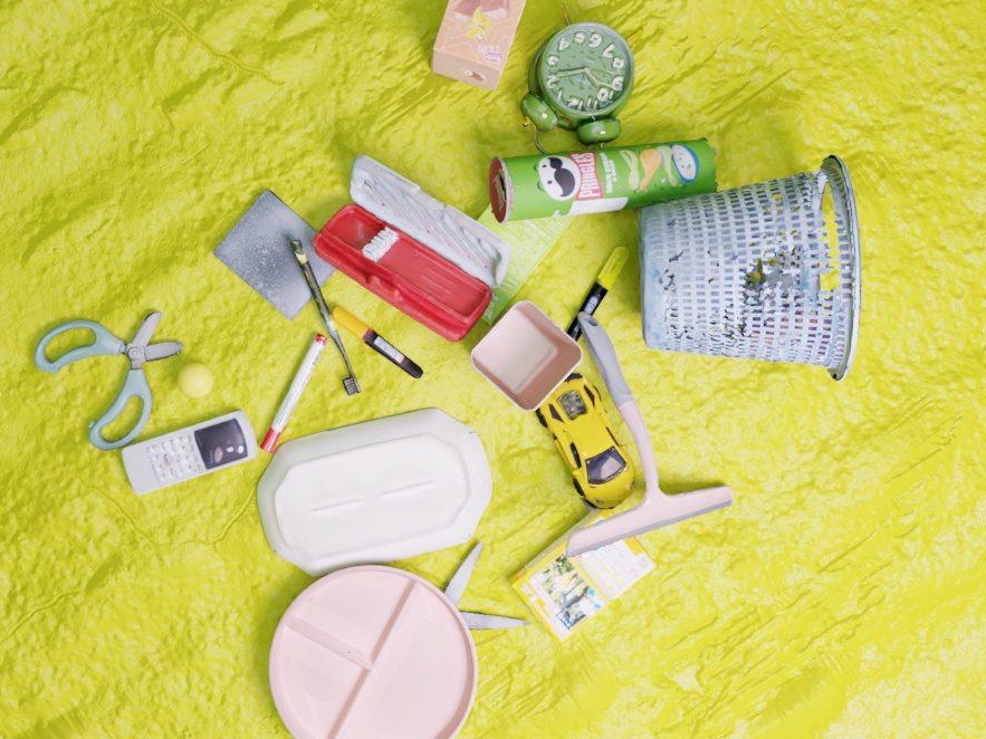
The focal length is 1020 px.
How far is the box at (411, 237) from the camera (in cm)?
108.2
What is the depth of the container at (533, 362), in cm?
109.6
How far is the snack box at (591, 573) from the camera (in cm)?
113.9
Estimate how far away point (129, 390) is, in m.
1.149
